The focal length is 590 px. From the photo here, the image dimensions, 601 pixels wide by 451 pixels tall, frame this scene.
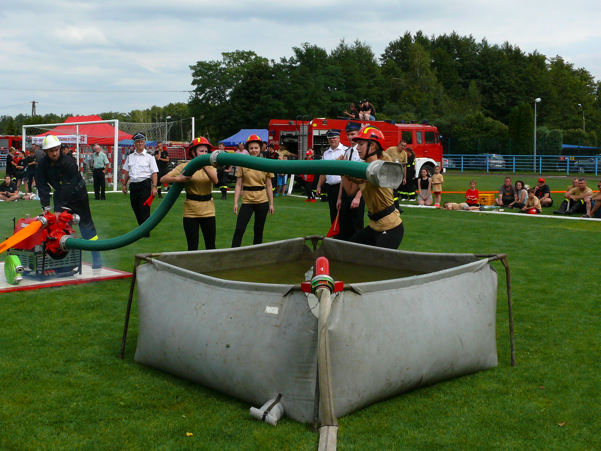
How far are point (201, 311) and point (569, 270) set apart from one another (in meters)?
6.42

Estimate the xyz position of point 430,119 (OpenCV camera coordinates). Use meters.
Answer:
(15.43, -12.54, 70.52)

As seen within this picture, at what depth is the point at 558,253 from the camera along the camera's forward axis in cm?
1004

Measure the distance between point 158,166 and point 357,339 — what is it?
16161mm

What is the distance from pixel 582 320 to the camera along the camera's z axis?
6.09 m

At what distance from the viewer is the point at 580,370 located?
4.72 meters

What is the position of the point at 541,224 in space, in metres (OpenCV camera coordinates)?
(5.78, -0.04, 14.37)

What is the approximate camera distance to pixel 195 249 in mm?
6969

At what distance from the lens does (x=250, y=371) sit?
3826 millimetres

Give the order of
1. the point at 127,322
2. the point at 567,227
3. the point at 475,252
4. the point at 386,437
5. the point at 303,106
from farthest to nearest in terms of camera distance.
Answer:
the point at 303,106 > the point at 567,227 > the point at 475,252 > the point at 127,322 > the point at 386,437

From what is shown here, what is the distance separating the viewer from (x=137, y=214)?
11.2 metres

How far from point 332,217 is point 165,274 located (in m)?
5.13

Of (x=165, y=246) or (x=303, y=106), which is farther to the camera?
(x=303, y=106)

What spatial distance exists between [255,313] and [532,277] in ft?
18.2

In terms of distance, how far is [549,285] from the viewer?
7659mm

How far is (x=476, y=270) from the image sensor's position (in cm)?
463

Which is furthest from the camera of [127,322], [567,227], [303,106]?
[303,106]

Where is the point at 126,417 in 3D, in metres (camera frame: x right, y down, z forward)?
(-1.11, 1.22, 3.78)

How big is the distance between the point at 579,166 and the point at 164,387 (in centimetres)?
4093

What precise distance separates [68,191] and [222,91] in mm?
67794

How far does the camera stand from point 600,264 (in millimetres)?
9064

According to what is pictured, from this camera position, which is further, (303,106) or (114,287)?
(303,106)
